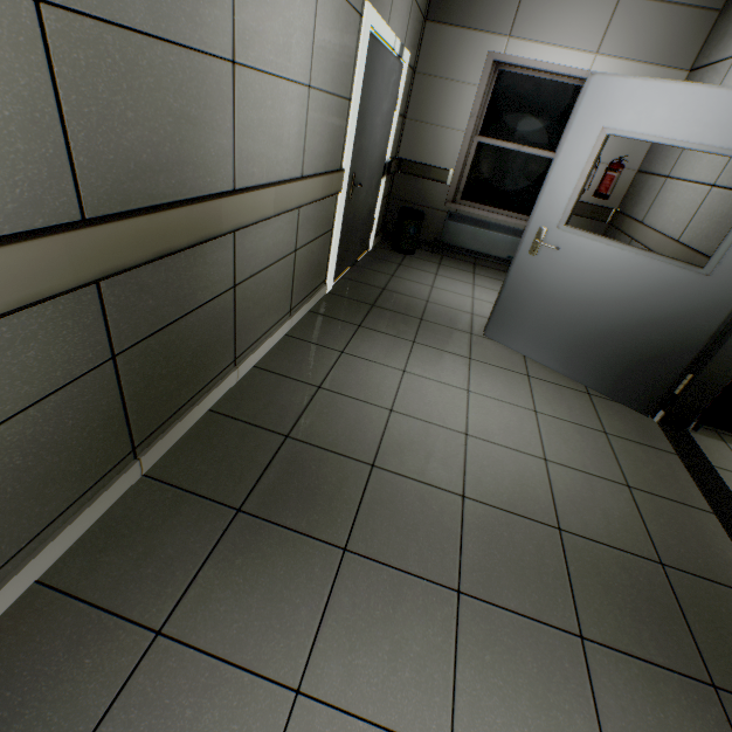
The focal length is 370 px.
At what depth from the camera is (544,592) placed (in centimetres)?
162

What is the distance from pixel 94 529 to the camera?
1.49 metres

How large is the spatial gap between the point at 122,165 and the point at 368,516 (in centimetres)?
166

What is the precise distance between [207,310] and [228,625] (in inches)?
52.8

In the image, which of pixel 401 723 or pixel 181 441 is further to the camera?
pixel 181 441

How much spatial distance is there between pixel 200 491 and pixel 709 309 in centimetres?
326

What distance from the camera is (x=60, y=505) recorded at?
4.40ft

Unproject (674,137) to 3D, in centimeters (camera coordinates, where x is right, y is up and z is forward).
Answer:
(192, 142, 232)

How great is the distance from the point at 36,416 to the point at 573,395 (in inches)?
129

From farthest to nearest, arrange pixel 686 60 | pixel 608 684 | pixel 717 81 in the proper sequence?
pixel 686 60
pixel 717 81
pixel 608 684

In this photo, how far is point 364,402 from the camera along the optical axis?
2.45 meters

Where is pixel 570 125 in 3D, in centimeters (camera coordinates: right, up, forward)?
(144, 170, 263)

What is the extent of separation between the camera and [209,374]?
6.81ft

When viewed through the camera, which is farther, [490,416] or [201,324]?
[490,416]

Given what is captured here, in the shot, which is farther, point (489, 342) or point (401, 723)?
point (489, 342)

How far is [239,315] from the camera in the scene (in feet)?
7.20

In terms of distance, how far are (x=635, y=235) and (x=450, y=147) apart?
2.54 m

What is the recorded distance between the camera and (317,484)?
6.10ft

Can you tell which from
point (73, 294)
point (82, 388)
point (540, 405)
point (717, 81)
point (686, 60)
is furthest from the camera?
point (686, 60)

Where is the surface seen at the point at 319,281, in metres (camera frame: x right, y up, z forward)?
(-0.43, 0.80, 3.51)

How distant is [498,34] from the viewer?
14.3 feet

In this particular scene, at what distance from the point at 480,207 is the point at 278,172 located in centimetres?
407

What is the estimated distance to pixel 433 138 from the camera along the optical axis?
5.02m
